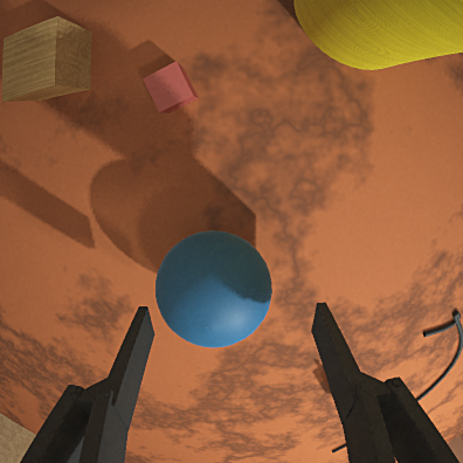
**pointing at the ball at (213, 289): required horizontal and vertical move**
0.9 cm to the left; 3.1 cm up

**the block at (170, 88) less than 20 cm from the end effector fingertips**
yes

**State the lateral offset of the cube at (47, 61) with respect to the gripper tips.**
9.1 cm to the left

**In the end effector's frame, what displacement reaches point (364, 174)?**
8.4 cm to the right; 7.5 cm up; 4.5 cm forward

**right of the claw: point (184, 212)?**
no

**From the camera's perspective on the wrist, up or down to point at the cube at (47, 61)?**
up

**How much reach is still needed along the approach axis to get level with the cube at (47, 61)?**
1.1 cm

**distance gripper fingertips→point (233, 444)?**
28.1 cm

